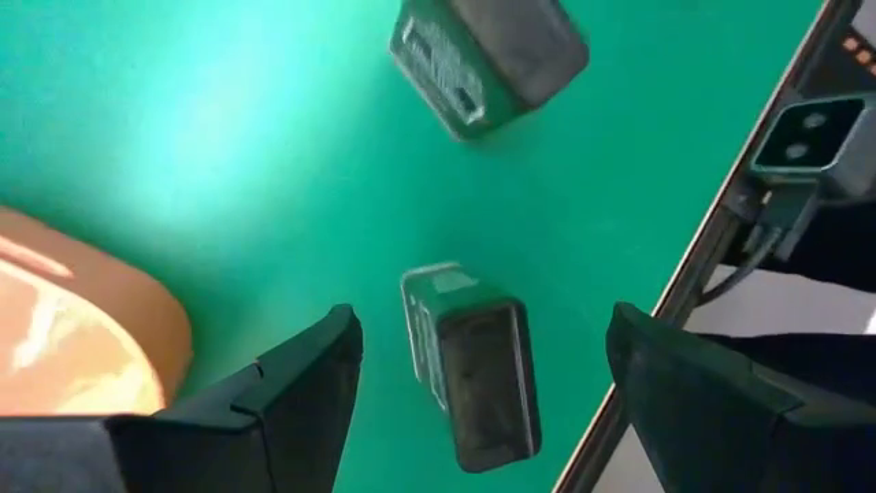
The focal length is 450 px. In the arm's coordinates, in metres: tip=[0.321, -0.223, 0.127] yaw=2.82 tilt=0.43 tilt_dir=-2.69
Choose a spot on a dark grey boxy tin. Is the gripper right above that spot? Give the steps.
Dark grey boxy tin: pixel (467, 369)
Where the gripper would land: (433, 301)
Gap right in the picture ≈ 0.008 m
Gap up in the picture ≈ -0.021 m
Picture right, in the arm's axes = (cos(yaw), sin(yaw)) = (cos(2.82), sin(2.82)) = (-0.949, 0.316)
Picture up, in the arm's axes = (-sin(yaw), cos(yaw)) = (-0.316, -0.949)
Move = gap right × picture right + gap up × picture up = 0.008 × (-0.949, 0.316) + (-0.021) × (-0.316, -0.949) = (-0.001, 0.022) m
Target = tip + move = (0.321, -0.223) + (-0.001, 0.022) = (0.320, -0.201) m
Distance to move = √((-0.001)² + 0.022²) = 0.022 m
Lined up (within 0.02 m)? 0.022 ≥ 0.02, so no
